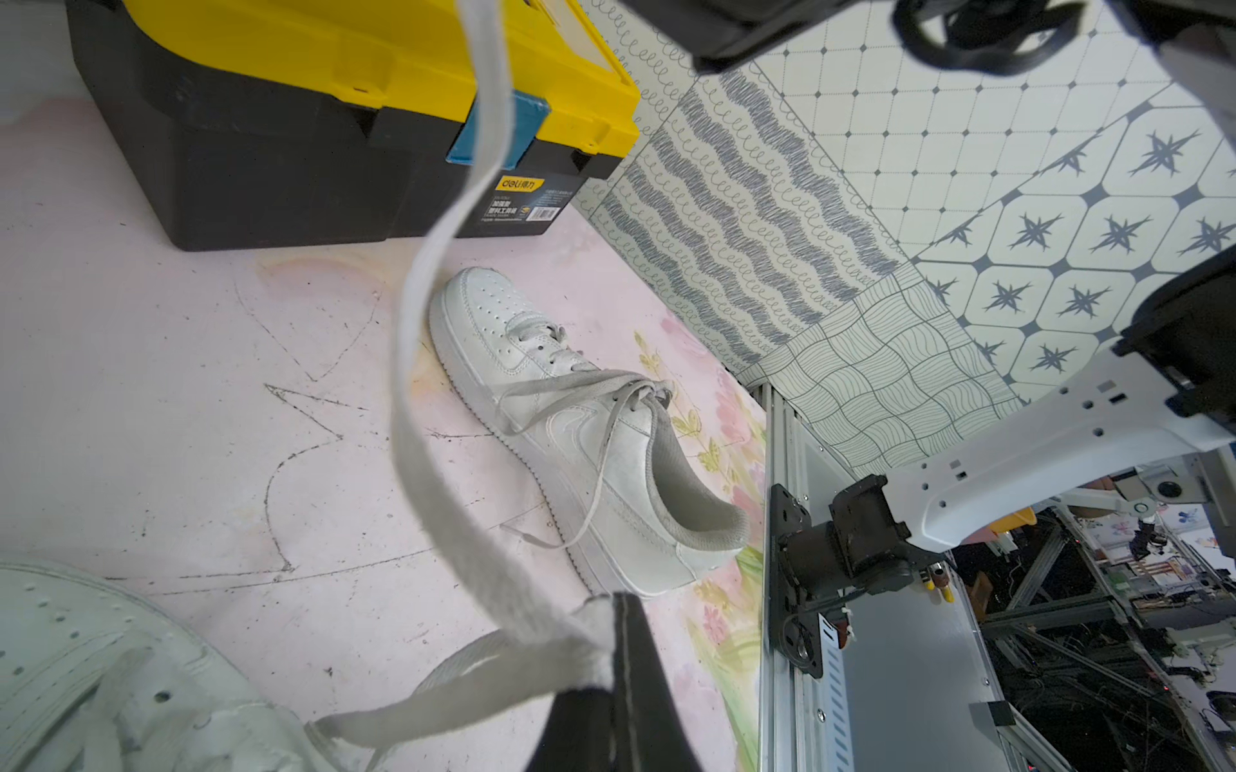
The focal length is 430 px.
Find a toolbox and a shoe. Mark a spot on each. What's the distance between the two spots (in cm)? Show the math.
Toolbox: at (290, 114), depth: about 20.8 cm
Shoe: at (581, 419), depth: about 29.5 cm
Offset across the image: about 19.8 cm
Depth offset = 29.5 - 20.8 = 8.7 cm
Distance = sqrt(offset across the image^2 + depth offset^2) = sqrt(19.8^2 + 8.7^2) = 21.6 cm
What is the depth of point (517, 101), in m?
0.292
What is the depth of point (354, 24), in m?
0.201
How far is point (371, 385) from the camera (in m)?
0.293
